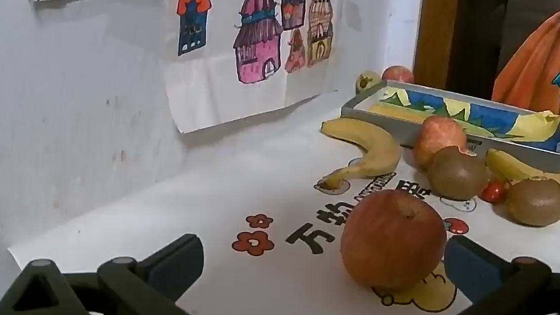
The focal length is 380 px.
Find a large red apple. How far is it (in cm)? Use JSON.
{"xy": [392, 242], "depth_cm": 22.1}
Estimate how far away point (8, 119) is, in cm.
19.6
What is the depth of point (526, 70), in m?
0.88
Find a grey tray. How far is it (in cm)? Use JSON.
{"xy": [550, 162], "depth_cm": 42.0}
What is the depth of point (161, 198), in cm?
31.5
